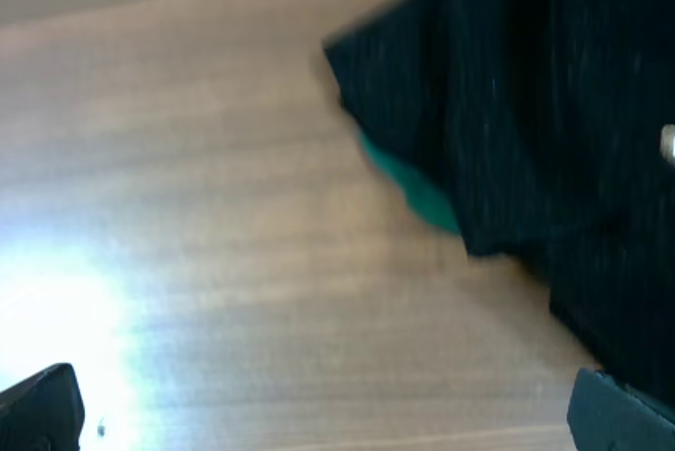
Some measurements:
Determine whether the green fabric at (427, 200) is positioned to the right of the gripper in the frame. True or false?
True
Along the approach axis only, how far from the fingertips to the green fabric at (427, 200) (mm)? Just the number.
335
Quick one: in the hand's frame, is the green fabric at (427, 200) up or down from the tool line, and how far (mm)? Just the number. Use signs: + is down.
110
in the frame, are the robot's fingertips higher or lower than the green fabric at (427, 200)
Lower
